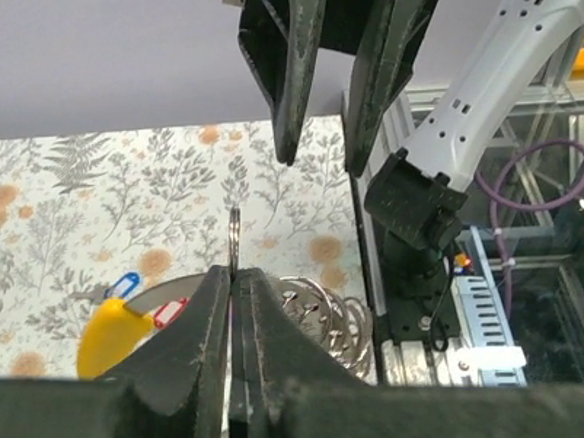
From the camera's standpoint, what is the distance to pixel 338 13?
7.98 inches

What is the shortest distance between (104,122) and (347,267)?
46.7cm

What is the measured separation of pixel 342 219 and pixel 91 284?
0.312 m

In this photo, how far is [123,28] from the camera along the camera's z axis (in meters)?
0.754

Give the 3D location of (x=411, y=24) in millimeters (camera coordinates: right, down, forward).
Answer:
(35, -58, 170)

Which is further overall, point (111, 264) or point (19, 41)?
point (19, 41)

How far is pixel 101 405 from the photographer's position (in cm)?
3.2

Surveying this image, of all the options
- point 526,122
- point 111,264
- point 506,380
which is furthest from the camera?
point 526,122

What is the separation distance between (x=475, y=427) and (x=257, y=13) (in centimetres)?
19.5

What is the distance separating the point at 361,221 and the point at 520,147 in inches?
11.23

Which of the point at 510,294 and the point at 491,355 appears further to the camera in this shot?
the point at 510,294

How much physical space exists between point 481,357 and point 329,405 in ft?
1.938

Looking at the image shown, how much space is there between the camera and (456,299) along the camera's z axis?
0.623 metres

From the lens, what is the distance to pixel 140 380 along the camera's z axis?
7.3 centimetres

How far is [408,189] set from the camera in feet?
1.773

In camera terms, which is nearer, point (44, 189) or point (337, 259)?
point (337, 259)

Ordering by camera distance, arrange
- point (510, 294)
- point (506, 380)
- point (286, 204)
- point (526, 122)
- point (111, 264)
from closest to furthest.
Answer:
point (506, 380), point (510, 294), point (111, 264), point (286, 204), point (526, 122)

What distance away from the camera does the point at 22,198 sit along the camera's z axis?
74.6 centimetres

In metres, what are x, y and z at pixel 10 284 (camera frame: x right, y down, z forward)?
(-0.340, 0.079, 0.657)

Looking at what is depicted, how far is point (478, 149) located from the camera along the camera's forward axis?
1.714 ft

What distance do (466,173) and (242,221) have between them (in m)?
0.285

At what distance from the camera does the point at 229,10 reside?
0.744m

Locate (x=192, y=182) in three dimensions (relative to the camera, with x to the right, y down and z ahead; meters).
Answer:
(-0.134, -0.049, 0.751)
